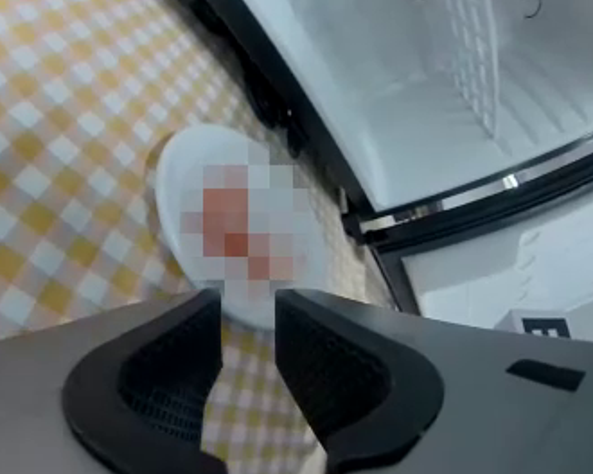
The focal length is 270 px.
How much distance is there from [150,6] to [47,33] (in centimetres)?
9.2

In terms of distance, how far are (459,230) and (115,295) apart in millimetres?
348

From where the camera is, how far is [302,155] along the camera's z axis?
305 mm

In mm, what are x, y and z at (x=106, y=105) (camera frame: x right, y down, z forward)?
(-87, -57, 95)

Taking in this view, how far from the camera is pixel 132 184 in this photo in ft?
0.347

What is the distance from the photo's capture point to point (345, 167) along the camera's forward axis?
28.7cm

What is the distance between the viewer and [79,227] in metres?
0.083

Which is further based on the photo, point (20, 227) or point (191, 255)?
point (191, 255)

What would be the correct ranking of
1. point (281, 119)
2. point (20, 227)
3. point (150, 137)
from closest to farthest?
1. point (20, 227)
2. point (150, 137)
3. point (281, 119)

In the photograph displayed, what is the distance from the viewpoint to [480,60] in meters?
0.241

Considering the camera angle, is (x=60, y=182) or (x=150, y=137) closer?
(x=60, y=182)

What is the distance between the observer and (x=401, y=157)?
14.54 inches

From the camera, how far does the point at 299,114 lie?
0.220m

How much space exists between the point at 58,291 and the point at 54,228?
0.88 inches

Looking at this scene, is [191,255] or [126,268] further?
[191,255]

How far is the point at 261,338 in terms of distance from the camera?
0.572ft

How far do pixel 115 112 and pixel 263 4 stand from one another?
5.03 inches

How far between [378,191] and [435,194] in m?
0.072

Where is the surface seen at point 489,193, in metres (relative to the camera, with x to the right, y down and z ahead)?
(0.247, -0.042, 0.322)

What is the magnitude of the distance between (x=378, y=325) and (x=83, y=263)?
10.2 cm

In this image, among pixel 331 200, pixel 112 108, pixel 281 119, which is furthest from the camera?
pixel 331 200

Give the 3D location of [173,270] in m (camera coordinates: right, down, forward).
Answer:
(-0.056, 0.018, 0.122)

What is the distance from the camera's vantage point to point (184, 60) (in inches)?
5.84
